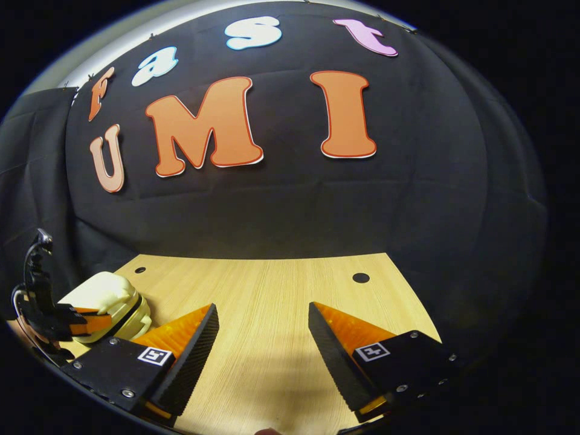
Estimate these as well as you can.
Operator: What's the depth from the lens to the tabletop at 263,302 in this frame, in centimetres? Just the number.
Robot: 45.1
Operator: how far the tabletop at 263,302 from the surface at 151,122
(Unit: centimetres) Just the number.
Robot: 69.0
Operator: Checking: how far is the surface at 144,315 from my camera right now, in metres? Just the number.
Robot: 0.311
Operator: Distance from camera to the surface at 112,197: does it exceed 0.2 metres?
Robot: yes
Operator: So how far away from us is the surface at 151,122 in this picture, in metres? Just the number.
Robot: 0.417
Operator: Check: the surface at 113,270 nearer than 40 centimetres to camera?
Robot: no
